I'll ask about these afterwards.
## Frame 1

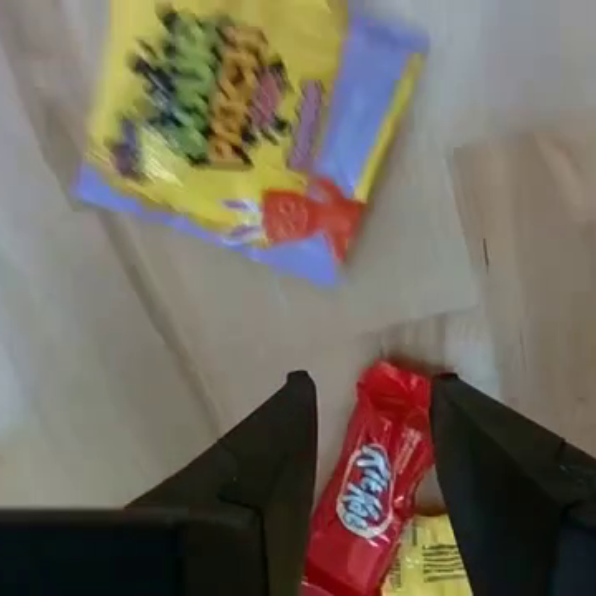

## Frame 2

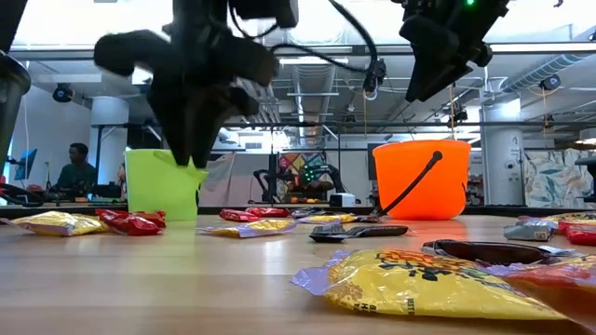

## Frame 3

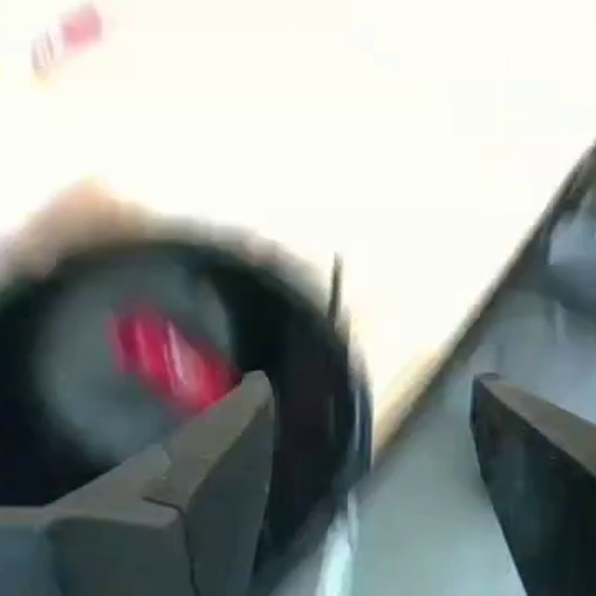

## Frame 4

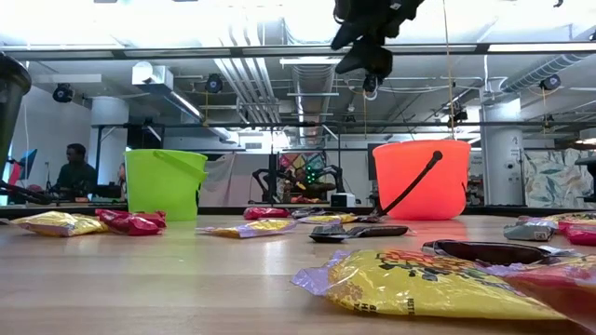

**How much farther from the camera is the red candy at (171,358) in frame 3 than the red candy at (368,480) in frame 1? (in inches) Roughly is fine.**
3 inches

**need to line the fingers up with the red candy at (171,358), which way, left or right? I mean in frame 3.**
left

